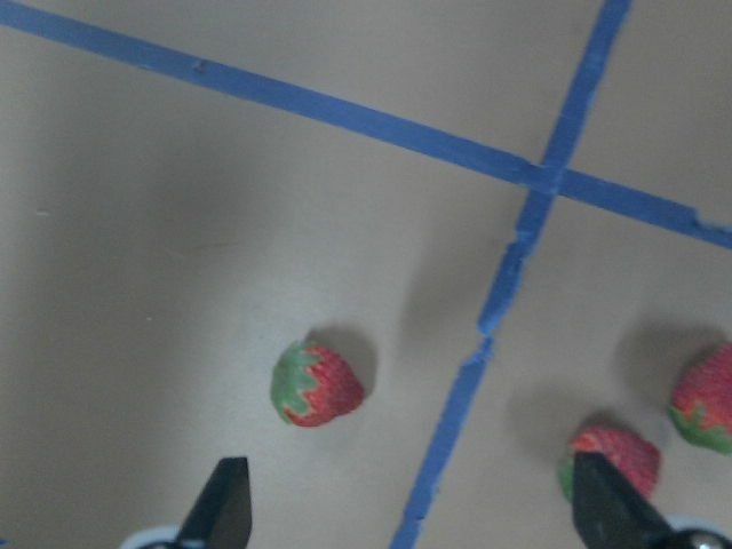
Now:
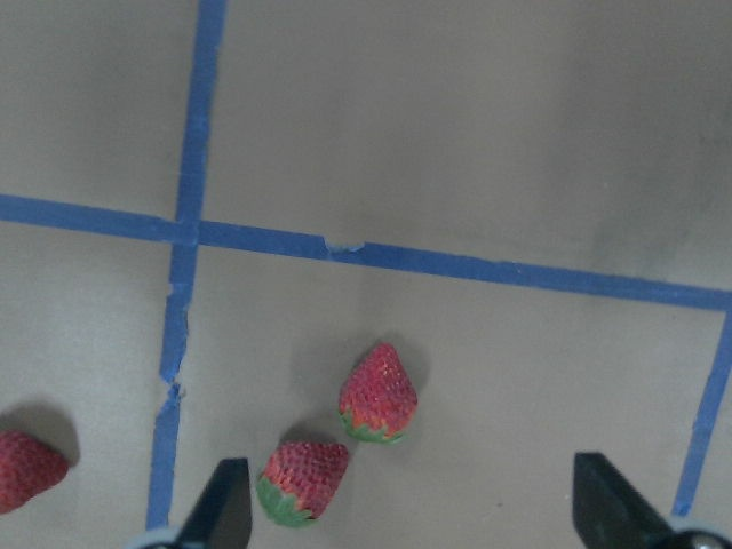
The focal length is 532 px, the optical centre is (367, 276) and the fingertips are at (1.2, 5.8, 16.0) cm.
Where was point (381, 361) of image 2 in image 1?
out of view
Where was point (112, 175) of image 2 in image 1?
[489, 107]
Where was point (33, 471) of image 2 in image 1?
[344, 392]
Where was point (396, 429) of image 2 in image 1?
out of view
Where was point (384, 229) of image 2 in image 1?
out of view
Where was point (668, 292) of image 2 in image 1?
out of view
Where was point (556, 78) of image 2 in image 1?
out of view
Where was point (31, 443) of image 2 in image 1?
[346, 364]
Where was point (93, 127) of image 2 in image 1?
[484, 54]
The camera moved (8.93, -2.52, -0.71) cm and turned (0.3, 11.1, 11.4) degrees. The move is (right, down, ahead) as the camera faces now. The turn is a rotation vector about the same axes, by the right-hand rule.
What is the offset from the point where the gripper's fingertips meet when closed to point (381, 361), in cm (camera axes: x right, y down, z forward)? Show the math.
Same point in image 1: out of view, so can't triangulate
Estimated depth ≈ 21.0 cm
Right of the camera = (x - centre x) × depth / focal length = (381 - 367) × 21.0 / 532 = 0.6 cm
Down from the camera = (y - centre y) × depth / focal length = (361 - 276) × 21.0 / 532 = 3.4 cm
From the fingertips = (right, down, depth) - fingertips = (0.6, 3.4, 21.0) - (1.2, 5.8, 16.0) = (-0.6, -2.4, 5.0) cm
Between the fingers? no
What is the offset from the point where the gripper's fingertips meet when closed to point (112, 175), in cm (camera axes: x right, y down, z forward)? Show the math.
Same point in image 1: (489, 107)
Lens distortion: small
Corrected for the turn = (489, 107) rotated by (-0.3, -11.1, -11.4) degrees = (350, 103)
Disparity in x = 350 - 112 = 238 px
Pixels from centre = 350 - 367 = -17 px
Depth = (focal length × move right - pixels from centre × move ahead) / disparity = (532 × 8.93 - (-17) × (-0.71)) / 238 = (4750.76 - 12.07) / 238 = 4738.69 / 238 = 19.9 cm
Right of the camera = (x - centre x) × depth / focal length = (112 - 367) × 19.9 / 532 = -9.5 cm
Down from the camera = (y - centre y) × depth / focal length = (175 - 276) × 19.9 / 532 = -3.8 cm
From the fingertips = (right, down, depth) - fingertips = (-9.5, -3.8, 19.9) - (1.2, 5.8, 16.0) = (-10.7, -9.6, 3.9) cm
Between the fingers? no
